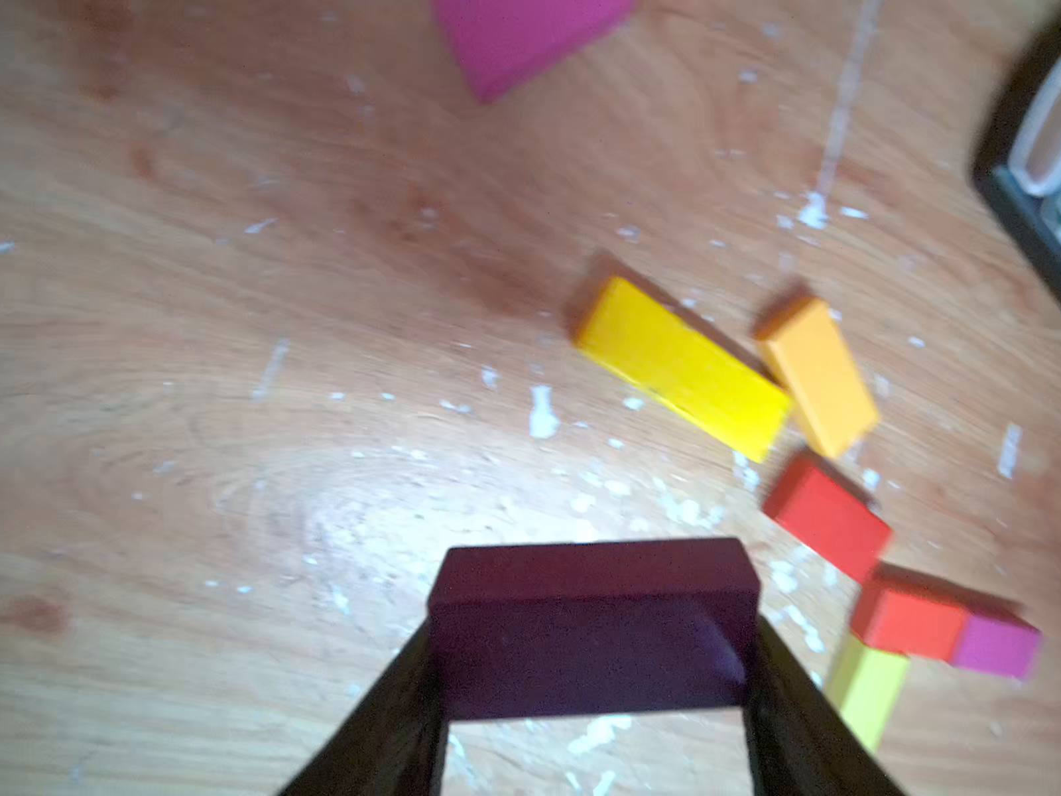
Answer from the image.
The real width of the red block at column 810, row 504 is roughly 0.028m.
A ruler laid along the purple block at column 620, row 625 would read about 0.058m.
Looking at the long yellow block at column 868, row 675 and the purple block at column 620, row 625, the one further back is the long yellow block.
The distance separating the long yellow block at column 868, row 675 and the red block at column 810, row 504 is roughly 0.100m.
